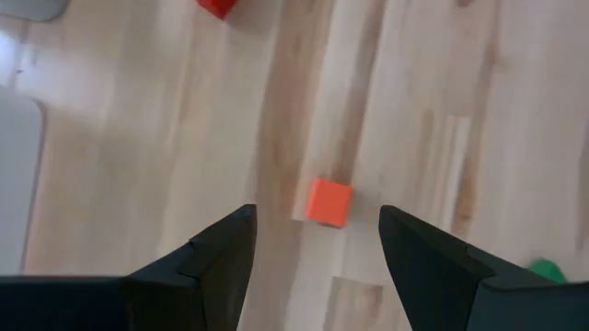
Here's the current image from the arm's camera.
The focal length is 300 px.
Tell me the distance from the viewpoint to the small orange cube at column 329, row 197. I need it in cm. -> approx. 22.5 centimetres
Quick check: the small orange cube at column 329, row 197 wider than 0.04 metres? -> no
